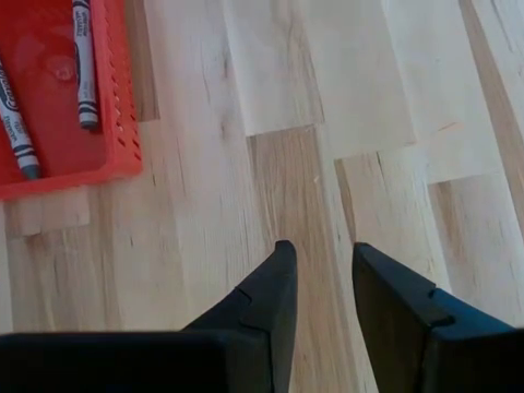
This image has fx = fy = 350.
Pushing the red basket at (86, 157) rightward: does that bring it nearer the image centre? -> yes
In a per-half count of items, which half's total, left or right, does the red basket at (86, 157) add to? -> left
